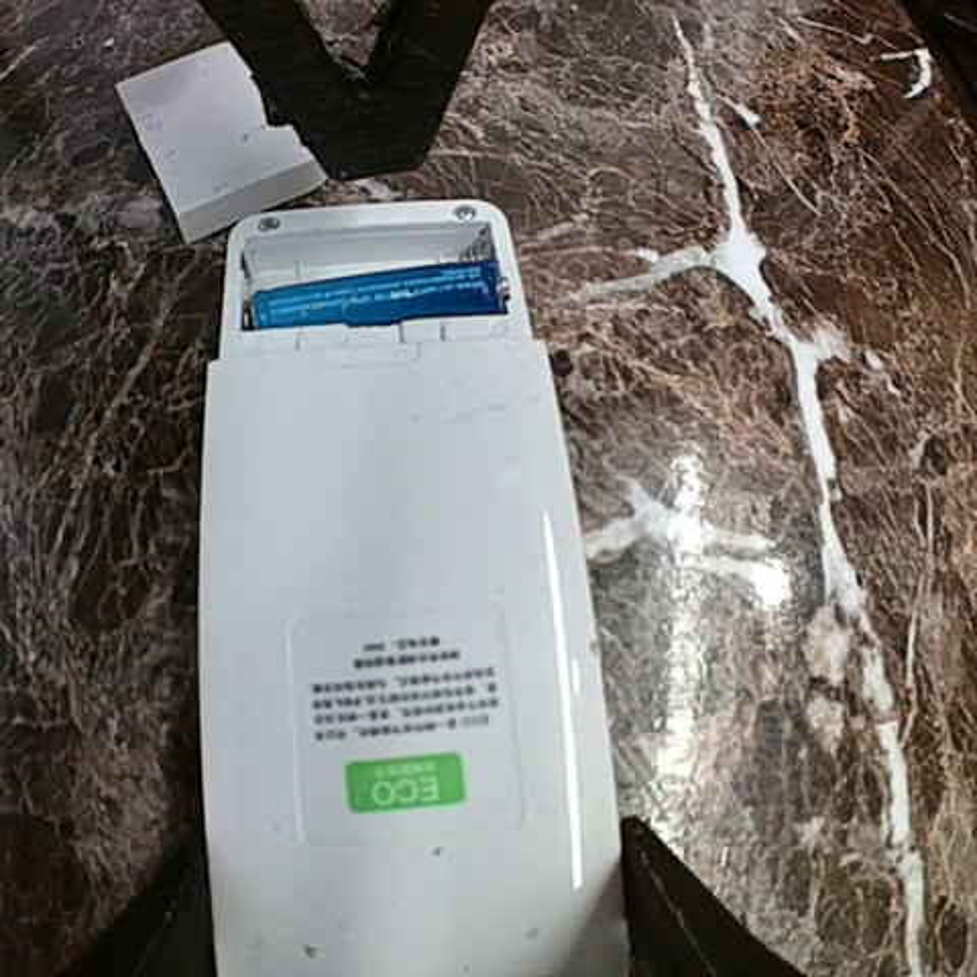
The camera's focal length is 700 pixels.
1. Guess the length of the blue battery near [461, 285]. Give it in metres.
Maybe 0.04 metres.
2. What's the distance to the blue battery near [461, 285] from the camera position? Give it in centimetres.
It's 11 centimetres away.
